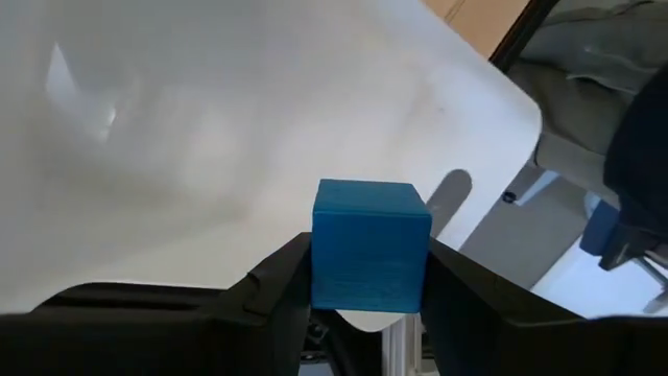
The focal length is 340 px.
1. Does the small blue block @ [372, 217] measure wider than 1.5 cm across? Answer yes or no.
yes
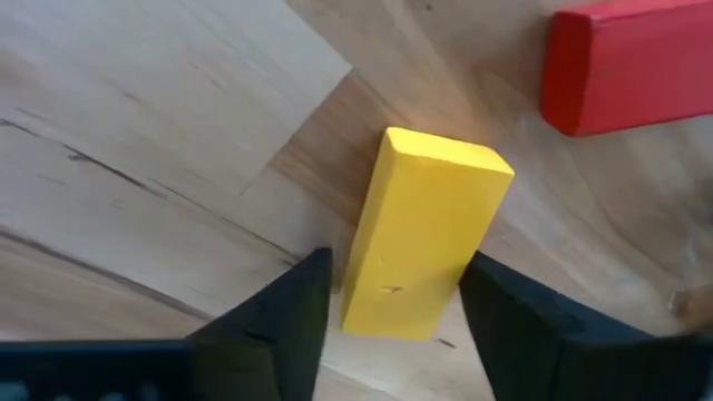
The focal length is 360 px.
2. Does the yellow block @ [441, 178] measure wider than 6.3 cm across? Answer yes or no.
no
